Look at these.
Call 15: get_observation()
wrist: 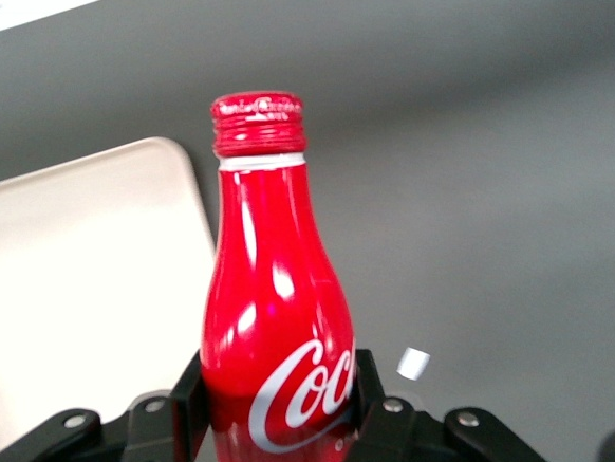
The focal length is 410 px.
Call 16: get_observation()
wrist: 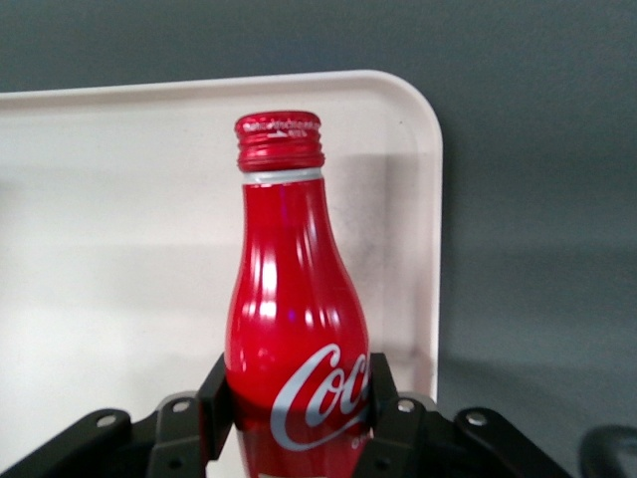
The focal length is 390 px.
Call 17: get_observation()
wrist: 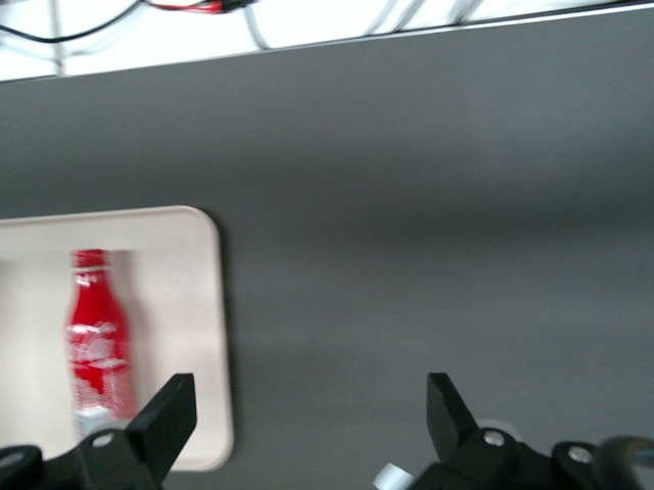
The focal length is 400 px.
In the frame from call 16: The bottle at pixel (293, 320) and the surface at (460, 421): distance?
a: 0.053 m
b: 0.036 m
a
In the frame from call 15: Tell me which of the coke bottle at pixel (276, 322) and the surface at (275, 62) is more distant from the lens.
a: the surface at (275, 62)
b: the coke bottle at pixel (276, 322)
a
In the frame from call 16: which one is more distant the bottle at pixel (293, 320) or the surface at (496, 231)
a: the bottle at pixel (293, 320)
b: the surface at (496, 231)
b
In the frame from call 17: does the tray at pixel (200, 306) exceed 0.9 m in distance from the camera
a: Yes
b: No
b
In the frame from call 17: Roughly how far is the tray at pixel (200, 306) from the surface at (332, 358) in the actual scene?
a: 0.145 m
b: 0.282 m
a
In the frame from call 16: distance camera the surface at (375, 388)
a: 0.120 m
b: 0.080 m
a
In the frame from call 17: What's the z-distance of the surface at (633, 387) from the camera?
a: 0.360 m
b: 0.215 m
a
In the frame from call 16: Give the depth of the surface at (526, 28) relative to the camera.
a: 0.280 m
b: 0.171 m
b
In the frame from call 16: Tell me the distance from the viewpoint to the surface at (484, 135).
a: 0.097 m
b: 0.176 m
b
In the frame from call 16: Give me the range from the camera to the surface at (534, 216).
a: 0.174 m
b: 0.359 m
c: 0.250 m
a
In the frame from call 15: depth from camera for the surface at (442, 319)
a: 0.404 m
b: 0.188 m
a
